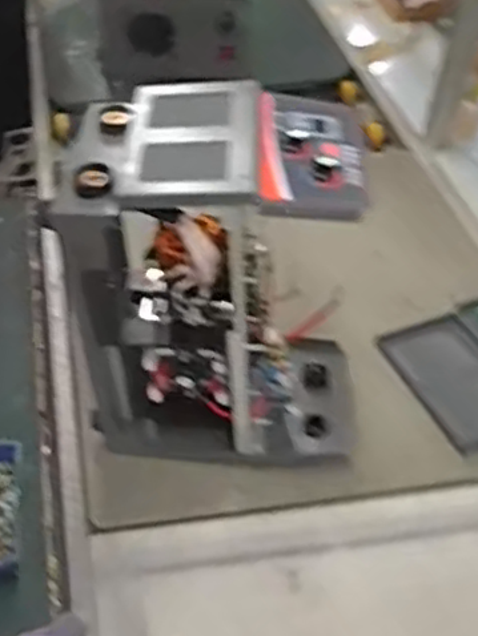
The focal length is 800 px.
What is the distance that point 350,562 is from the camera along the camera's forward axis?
0.873 meters

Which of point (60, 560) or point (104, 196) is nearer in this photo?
point (104, 196)

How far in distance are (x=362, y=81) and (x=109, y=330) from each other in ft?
2.997

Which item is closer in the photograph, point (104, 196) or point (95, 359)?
point (104, 196)

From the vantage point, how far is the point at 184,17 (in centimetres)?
140.8

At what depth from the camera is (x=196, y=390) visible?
0.907 metres

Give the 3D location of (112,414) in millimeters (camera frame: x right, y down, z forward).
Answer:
(-149, 110, 942)

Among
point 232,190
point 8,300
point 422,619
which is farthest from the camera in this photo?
point 8,300

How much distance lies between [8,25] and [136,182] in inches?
46.23

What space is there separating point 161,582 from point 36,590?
12.9cm

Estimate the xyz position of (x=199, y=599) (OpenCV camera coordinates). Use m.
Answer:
(-0.044, 0.278, 0.848)

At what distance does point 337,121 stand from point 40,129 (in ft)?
2.524

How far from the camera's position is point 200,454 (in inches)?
37.12

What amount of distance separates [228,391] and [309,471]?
145 mm

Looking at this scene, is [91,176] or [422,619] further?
[422,619]

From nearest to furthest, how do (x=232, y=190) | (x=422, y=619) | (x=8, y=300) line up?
1. (x=232, y=190)
2. (x=422, y=619)
3. (x=8, y=300)

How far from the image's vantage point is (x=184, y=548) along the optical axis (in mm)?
877

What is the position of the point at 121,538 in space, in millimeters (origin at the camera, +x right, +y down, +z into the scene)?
(-128, 232, 883)

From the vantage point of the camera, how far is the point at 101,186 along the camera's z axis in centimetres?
69.1

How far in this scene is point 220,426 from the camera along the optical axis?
0.955 meters

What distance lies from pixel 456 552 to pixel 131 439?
14.07 inches

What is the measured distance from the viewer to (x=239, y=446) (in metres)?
0.925

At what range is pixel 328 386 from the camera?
0.995 meters
